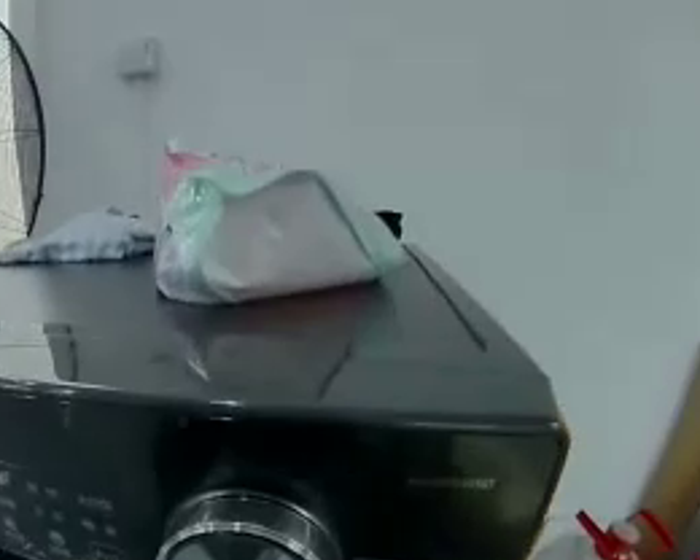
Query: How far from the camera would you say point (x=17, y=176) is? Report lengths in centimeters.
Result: 104.3 cm
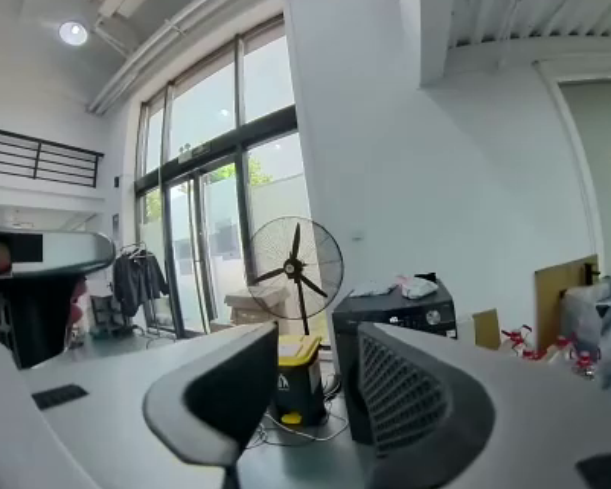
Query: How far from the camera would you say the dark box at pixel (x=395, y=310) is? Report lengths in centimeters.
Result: 129.6 cm
